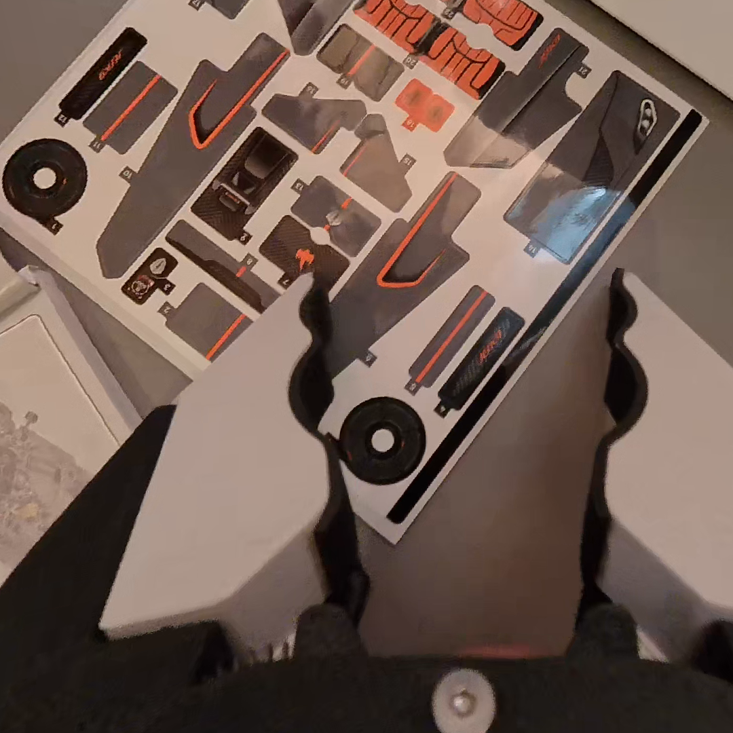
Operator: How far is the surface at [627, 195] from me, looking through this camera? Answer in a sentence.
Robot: The camera is 143 millimeters from the surface at [627, 195].
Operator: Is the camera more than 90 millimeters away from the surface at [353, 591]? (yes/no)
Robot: yes
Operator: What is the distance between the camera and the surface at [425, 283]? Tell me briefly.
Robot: Estimated at 154 millimeters.
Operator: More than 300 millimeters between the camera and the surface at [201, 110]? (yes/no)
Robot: no
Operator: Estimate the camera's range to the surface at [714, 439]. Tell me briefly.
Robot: 75 millimeters, roughly.
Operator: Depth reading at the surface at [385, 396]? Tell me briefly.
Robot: 155 millimeters.
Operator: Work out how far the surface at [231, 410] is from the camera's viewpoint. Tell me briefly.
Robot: Roughly 93 millimeters from the viewpoint.
